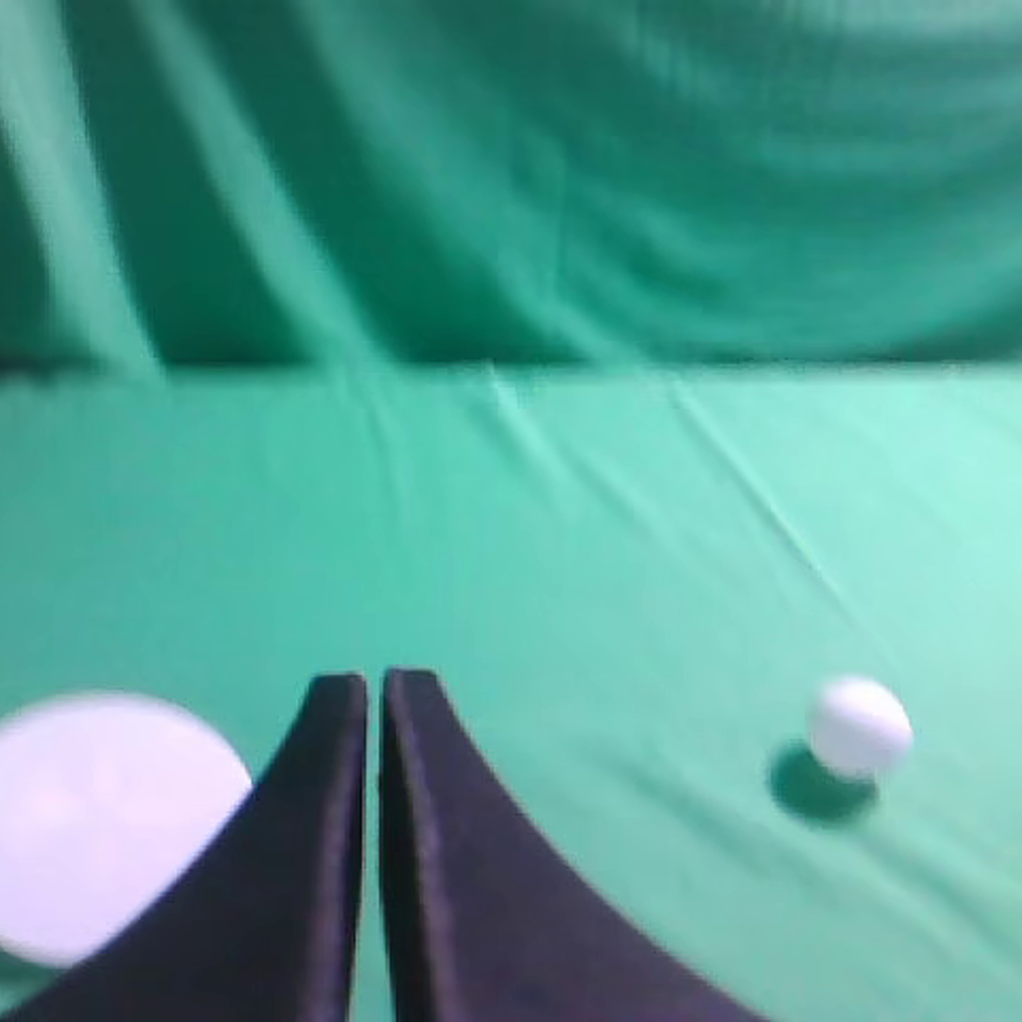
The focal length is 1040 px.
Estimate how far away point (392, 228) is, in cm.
71.6
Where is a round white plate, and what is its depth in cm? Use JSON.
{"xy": [71, 814], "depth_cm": 39.9}
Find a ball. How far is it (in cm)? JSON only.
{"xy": [861, 735], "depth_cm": 42.4}
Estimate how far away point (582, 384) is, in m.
0.762
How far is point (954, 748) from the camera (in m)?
0.464
